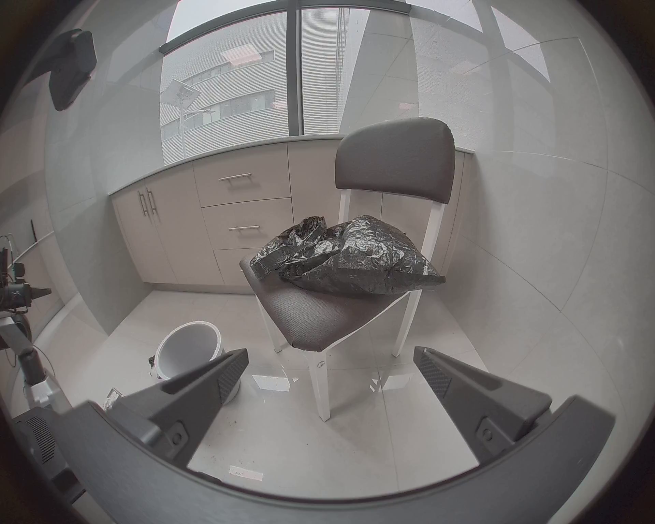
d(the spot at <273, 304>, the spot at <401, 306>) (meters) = 0.777
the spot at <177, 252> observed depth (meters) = 0.819
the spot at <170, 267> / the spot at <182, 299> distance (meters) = 0.230
